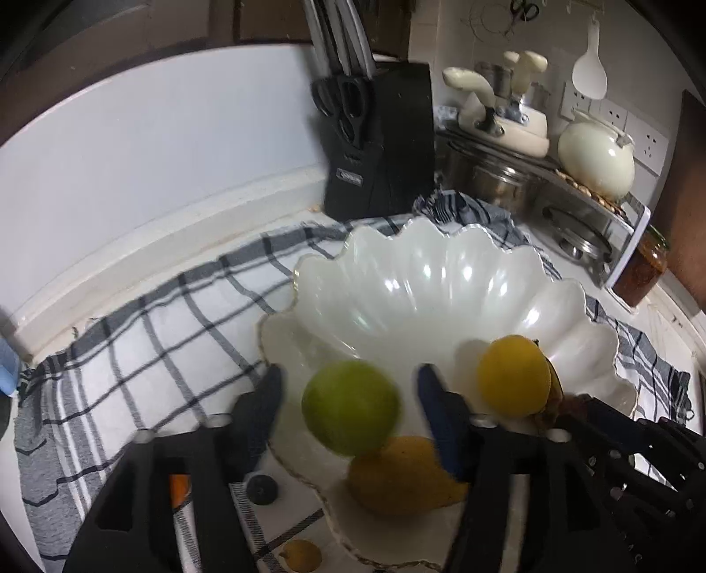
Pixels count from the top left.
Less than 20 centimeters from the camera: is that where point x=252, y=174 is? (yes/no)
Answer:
No.
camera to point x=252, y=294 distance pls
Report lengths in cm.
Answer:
25.9 centimeters.
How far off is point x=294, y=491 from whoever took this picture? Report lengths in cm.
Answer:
14.0 centimeters.
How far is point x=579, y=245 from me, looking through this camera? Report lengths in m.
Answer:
0.316 meters.
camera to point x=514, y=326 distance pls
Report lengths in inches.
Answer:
9.2 inches.
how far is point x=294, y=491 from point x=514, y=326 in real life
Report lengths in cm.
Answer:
23.9 centimeters.
